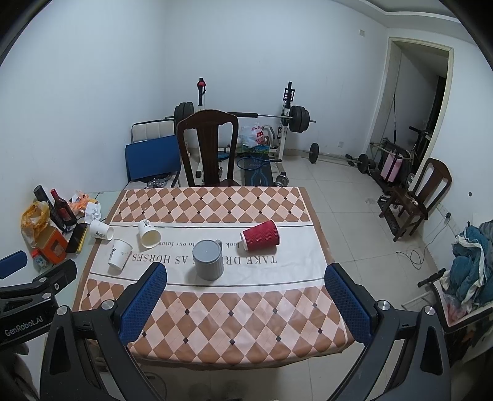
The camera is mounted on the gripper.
Physically, the red ribbed paper cup is about 11.4 cm in length.
Edge to edge, the grey mug spans 7.5 cm.
Width-wise, the red ribbed paper cup comes in at 8.1 cm.
